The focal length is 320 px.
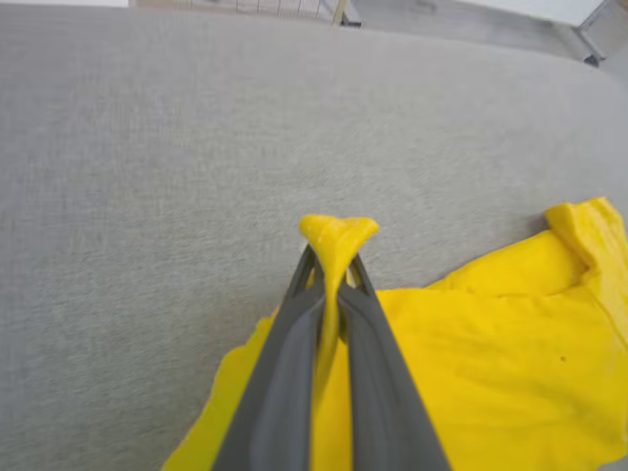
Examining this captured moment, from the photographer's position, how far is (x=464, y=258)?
0.222 meters

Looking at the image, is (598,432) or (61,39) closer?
(598,432)

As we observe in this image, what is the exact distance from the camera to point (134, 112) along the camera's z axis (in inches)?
7.74

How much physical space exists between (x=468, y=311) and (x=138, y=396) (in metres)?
0.175

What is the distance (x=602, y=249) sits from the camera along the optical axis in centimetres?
23.0

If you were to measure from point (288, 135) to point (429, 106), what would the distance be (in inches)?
5.63

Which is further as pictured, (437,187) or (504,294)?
(437,187)

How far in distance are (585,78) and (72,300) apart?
2.028 feet

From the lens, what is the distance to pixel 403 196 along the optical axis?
0.227 m

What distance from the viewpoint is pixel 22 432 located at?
0.421ft

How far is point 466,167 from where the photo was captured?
0.258 metres

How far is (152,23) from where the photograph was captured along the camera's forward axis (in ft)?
0.775

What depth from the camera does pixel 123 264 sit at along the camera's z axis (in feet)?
0.528

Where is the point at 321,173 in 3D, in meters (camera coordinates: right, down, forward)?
(0.005, -0.043, 0.215)

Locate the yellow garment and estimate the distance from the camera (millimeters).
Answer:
[489, 367], 180 millimeters

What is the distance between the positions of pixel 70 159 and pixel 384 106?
224mm

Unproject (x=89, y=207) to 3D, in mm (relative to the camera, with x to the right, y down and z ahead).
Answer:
(-118, -15, 167)

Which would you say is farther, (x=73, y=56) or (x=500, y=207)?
(x=500, y=207)
